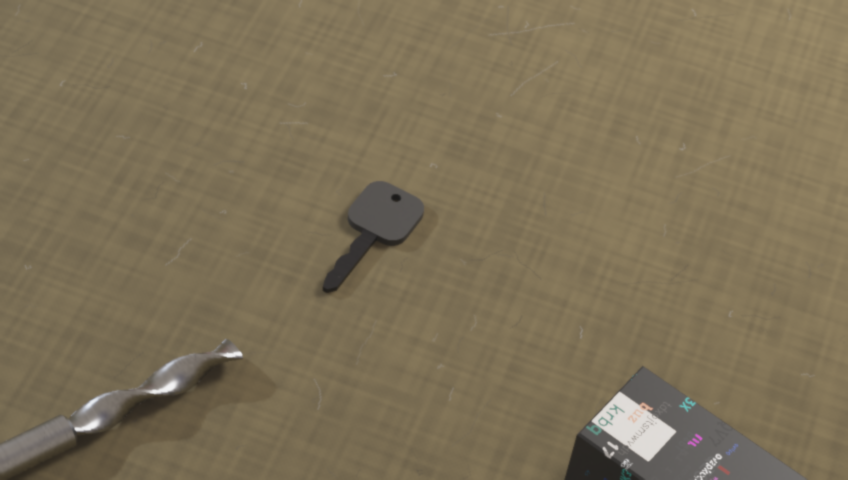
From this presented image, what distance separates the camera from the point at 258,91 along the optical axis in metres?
0.812

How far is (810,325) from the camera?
764 mm

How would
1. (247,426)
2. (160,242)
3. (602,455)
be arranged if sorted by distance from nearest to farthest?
1. (602,455)
2. (247,426)
3. (160,242)

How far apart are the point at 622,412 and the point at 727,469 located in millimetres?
39

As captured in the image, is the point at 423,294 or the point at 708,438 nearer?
the point at 708,438

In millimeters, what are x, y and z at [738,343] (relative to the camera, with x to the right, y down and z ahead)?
(117, 38, 756)

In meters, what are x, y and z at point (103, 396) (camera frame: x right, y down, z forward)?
(-0.110, 0.054, 0.701)

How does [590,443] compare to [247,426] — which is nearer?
[590,443]

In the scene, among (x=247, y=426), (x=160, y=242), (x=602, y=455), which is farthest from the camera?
(x=160, y=242)

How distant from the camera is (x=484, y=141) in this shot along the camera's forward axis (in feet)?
2.648

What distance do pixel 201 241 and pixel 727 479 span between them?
0.724 ft

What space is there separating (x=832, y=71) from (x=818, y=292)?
0.120 meters

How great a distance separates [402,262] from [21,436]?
160 mm

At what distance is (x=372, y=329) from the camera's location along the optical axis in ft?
2.440

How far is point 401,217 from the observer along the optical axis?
0.774m

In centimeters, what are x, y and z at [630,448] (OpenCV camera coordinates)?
(6.8, 6.9, 66.9)

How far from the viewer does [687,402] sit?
68.3 cm

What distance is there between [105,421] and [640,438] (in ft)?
0.601

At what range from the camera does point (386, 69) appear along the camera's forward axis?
82.7cm

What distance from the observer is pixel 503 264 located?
0.769 meters

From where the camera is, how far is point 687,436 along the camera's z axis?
67.4 cm

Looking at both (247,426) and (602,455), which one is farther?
(247,426)

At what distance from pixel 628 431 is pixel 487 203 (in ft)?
0.474
